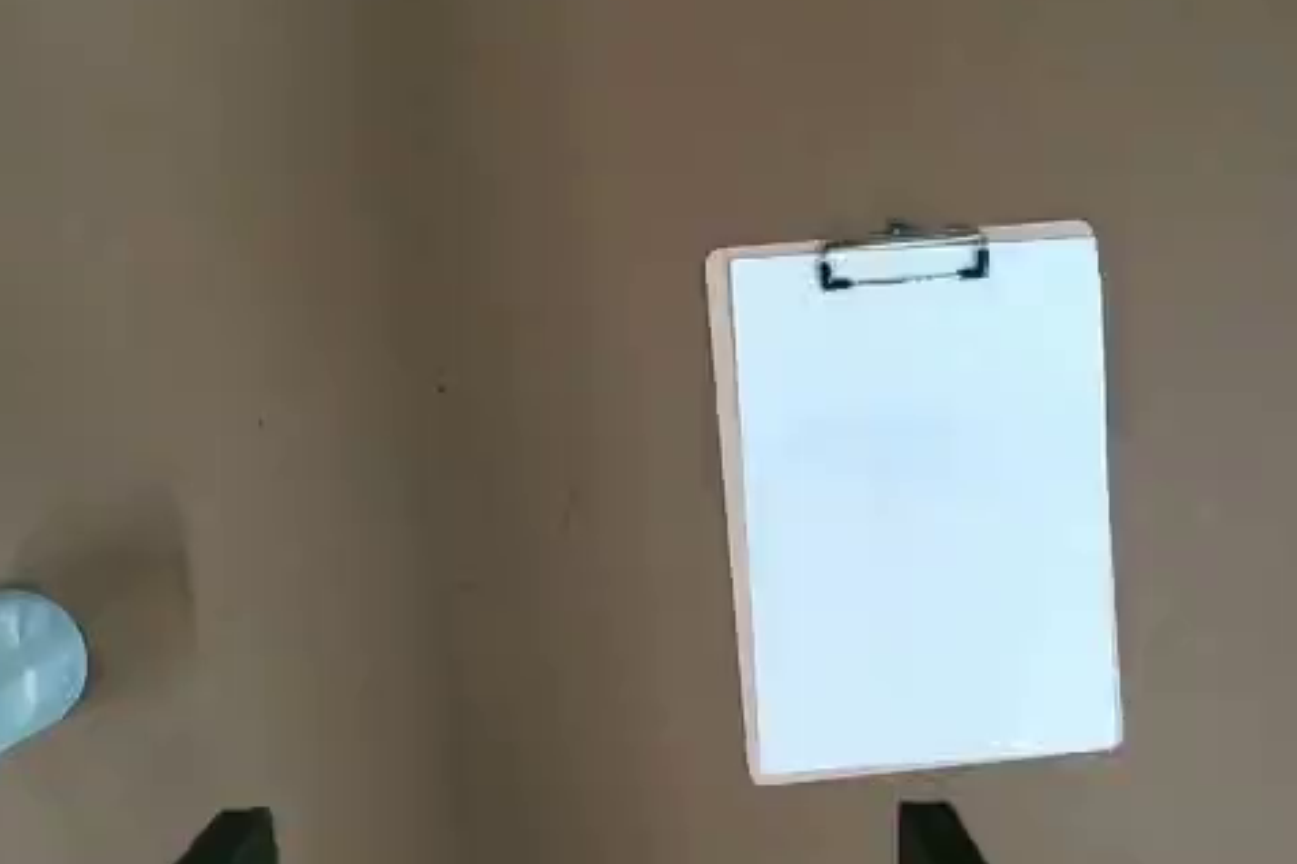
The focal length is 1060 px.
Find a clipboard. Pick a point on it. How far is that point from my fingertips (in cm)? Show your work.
Where the fingertips would meet: at (597, 810), depth ≈ 15.6 cm
Clipboard: at (908, 374), depth ≈ 59.8 cm
Ahead = object depth − fingertip depth = 59.8 − 15.6 = 44.2 cm
Right of the fingertips ≈ 15.2 cm
Down from the fingertips ≈ -9.2 cm
Distance = √(ahead² + right² + down²) = √(44.2² + 15.2² + (-9.2)²) = 47.6 cm
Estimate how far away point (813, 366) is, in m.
0.597
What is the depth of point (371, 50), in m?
0.584
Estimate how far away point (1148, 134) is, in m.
0.598
